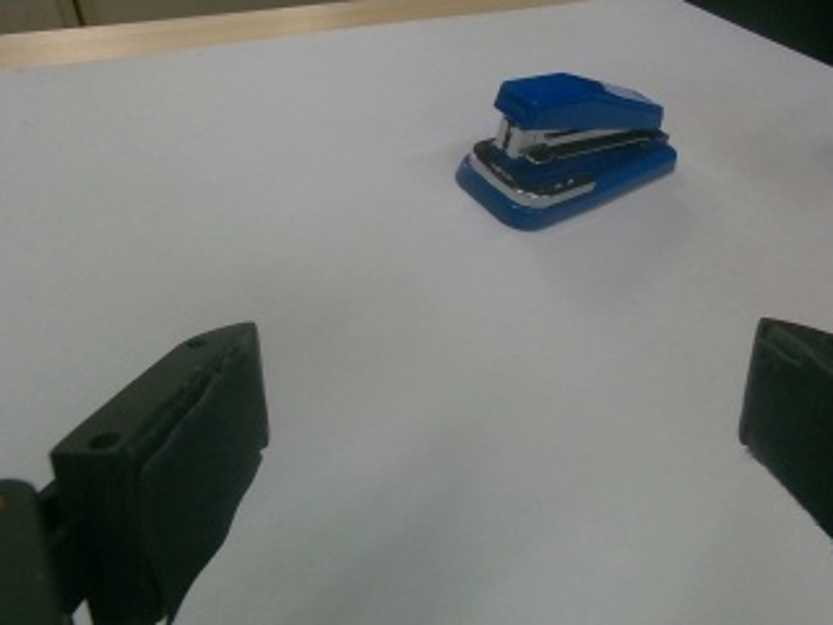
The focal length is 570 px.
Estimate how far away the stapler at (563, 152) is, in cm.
27.3
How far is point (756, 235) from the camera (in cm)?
30.1
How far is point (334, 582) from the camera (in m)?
0.149
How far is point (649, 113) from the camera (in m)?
0.304
